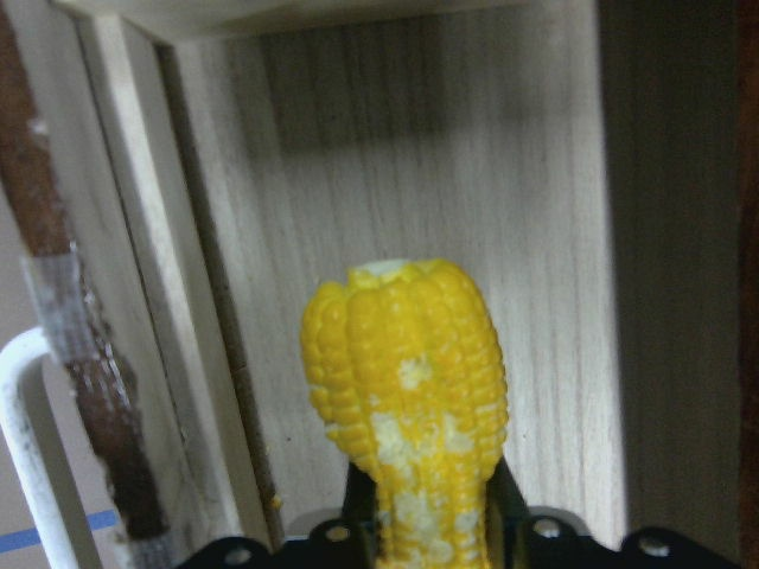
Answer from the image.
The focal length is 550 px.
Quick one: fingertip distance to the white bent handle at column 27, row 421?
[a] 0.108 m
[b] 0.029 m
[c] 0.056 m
a
